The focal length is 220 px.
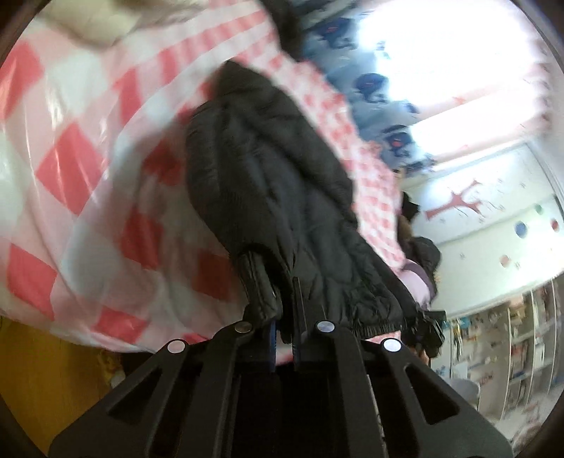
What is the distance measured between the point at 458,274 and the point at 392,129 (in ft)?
4.57

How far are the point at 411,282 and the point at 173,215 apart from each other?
1.18 metres

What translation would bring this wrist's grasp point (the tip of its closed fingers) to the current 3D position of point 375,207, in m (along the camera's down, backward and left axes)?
(-0.170, -1.014, -0.542)

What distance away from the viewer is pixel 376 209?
115.2 cm

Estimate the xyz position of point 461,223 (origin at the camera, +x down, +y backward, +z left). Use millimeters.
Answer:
(-77, -1546, -1734)

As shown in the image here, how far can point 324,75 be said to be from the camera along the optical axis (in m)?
1.02

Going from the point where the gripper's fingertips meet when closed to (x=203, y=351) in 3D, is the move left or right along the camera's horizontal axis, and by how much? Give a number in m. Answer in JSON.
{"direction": "left", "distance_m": 0.027}

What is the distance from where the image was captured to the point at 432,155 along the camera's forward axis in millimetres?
1490

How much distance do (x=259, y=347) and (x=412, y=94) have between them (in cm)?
163.9

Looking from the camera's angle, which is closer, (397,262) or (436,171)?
(397,262)

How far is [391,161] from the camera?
1.67 meters

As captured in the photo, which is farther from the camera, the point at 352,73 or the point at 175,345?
the point at 352,73

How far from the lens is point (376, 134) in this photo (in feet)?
4.72

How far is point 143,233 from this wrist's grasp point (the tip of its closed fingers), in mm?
143

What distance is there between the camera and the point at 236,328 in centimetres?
7.7

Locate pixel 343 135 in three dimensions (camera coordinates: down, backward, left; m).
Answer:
(-0.489, -0.996, -0.319)

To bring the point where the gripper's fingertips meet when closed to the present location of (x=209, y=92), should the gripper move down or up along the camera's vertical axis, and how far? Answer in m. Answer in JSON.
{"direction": "up", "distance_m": 0.276}

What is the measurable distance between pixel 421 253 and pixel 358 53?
1.42 meters

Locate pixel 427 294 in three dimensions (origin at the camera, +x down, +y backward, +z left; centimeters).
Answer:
(35.6, -99.4, -83.8)

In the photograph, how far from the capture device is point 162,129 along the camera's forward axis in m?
0.21

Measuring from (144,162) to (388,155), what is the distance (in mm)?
1877

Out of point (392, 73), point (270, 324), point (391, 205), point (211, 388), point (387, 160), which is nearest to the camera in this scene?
point (211, 388)

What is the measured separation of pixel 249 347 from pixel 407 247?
160.0 centimetres

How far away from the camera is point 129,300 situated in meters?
0.15

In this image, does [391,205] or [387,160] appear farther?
[387,160]

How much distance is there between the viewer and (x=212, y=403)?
4.0 cm

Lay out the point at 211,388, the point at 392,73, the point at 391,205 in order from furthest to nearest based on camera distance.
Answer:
the point at 391,205 > the point at 392,73 > the point at 211,388
